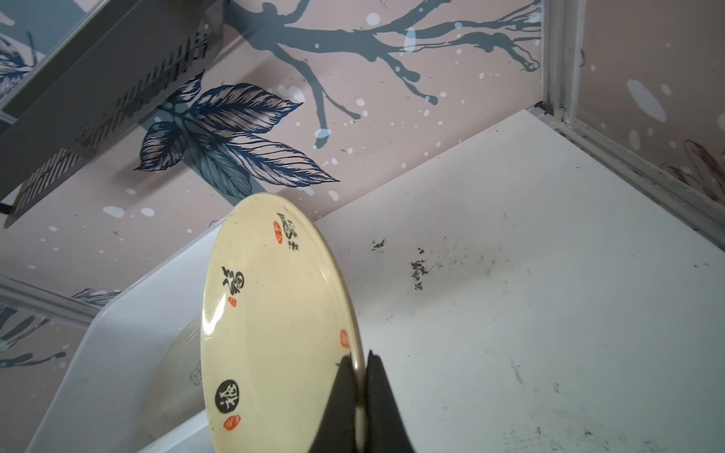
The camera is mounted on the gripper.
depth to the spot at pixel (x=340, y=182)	54.9 cm
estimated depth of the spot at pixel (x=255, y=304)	15.5 cm
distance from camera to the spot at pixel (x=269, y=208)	13.2 cm
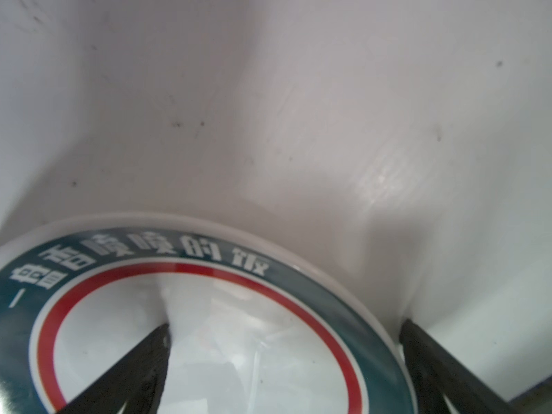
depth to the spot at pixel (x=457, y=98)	5.9 cm
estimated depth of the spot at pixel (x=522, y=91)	5.7 cm
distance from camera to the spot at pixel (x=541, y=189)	6.6 cm
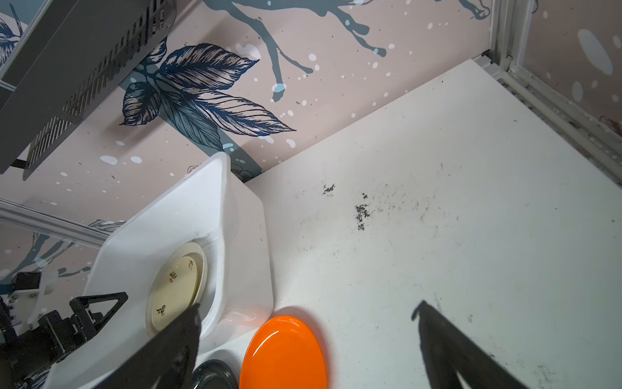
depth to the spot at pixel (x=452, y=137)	36.5 cm
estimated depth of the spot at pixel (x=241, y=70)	42.2 cm
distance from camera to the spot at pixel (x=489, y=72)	39.8 cm
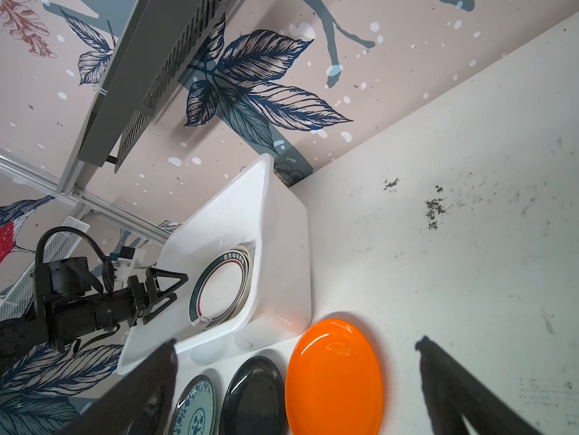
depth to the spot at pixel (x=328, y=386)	32.9 cm
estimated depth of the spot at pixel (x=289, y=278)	38.2 cm
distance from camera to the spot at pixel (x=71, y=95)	54.8 cm
